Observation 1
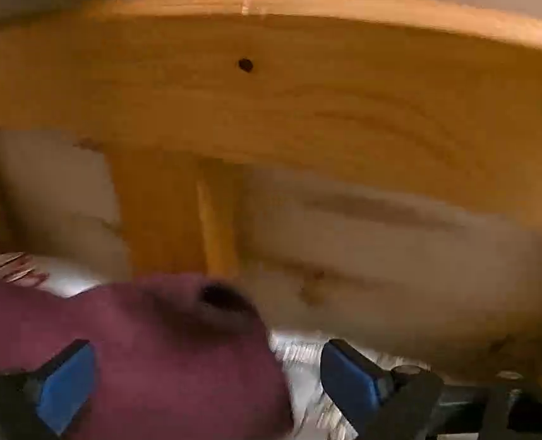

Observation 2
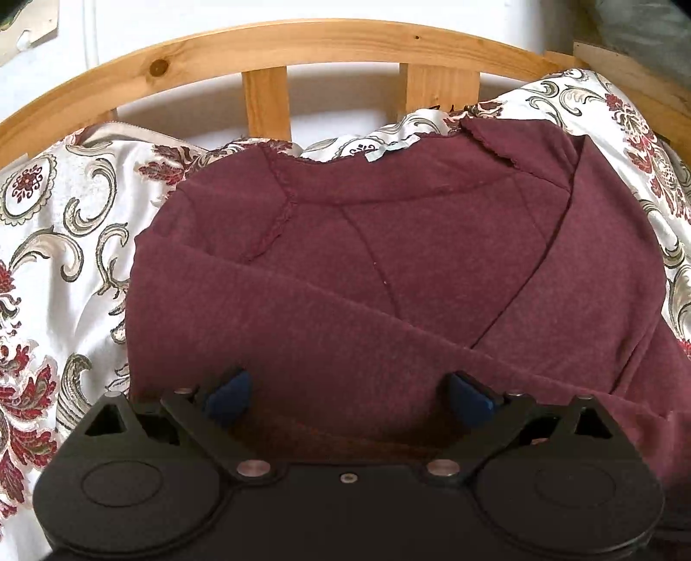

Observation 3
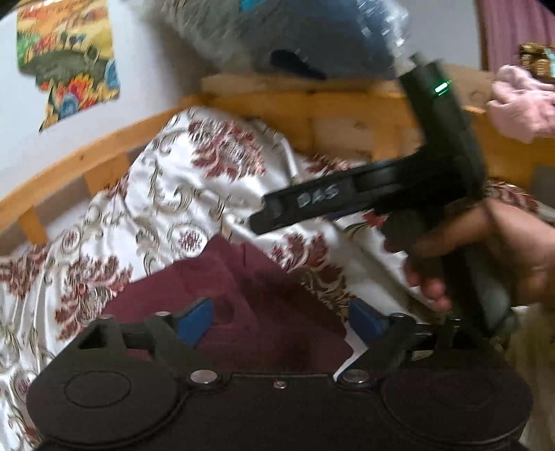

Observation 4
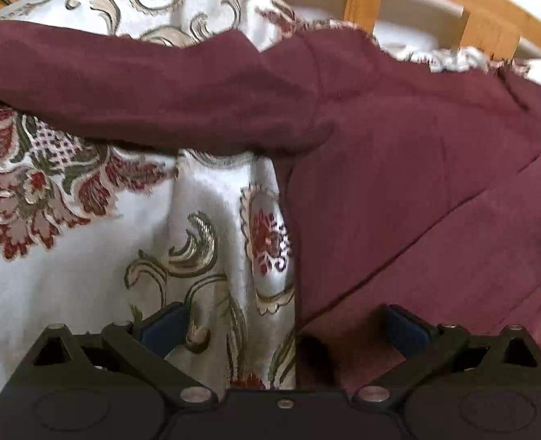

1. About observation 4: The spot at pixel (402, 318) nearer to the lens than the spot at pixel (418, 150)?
yep
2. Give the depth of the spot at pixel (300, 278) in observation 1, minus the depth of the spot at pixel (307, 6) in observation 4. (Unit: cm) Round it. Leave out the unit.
-16
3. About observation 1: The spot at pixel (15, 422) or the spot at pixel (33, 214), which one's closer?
spot at pixel (15, 422)
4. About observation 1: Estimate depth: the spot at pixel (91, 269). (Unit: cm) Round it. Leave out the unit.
24
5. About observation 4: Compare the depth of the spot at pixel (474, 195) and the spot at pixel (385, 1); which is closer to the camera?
spot at pixel (474, 195)
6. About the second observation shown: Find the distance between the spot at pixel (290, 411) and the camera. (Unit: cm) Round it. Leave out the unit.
13
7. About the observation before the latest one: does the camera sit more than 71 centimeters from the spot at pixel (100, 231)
nope
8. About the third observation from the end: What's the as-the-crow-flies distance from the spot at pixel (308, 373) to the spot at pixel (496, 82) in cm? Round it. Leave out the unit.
45
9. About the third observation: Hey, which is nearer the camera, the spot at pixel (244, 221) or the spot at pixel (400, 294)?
spot at pixel (400, 294)
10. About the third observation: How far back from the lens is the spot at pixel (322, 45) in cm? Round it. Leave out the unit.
31
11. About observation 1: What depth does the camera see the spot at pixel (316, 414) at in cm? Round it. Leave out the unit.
17
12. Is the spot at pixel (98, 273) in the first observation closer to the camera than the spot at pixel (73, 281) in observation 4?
nope
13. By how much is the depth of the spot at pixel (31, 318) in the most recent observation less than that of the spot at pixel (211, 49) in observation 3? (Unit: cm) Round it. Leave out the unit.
31
